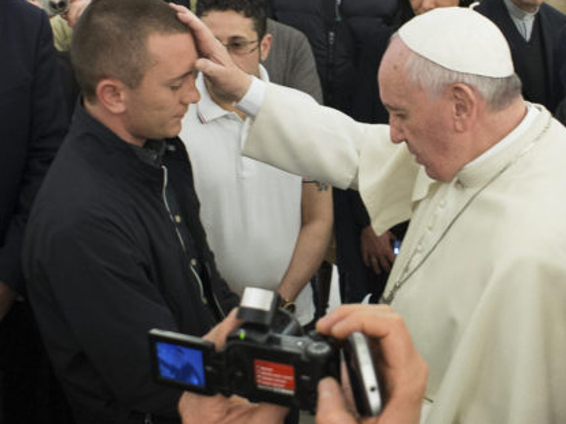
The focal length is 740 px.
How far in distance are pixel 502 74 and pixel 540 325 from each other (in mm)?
566

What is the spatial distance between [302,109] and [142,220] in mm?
614

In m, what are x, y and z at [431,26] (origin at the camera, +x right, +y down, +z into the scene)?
(0.35, -0.44, 1.69)

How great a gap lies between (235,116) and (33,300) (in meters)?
0.93

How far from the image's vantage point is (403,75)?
1.68 meters

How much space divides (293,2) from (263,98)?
1621 millimetres

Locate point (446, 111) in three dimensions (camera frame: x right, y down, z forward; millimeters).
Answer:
(372, -231, 1649)

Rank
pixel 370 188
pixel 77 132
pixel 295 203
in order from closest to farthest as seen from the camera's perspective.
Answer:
pixel 77 132
pixel 370 188
pixel 295 203

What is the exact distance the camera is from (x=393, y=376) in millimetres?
1051

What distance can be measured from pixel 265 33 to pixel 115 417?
4.56 feet

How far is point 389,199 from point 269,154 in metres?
0.38

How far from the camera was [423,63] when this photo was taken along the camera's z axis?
1.65 metres

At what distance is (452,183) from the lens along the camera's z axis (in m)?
1.81

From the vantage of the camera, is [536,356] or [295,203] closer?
[536,356]

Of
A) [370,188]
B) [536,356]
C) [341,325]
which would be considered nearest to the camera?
[341,325]

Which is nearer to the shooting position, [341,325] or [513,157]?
[341,325]

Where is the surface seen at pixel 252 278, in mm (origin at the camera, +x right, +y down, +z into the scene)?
(-97, 214, 2502)

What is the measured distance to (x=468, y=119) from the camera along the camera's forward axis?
1653 millimetres

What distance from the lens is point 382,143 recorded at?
7.12 feet

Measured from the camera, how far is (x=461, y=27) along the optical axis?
165cm

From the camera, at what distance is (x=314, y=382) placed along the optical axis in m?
1.06

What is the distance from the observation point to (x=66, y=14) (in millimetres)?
3308

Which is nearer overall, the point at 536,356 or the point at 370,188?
the point at 536,356
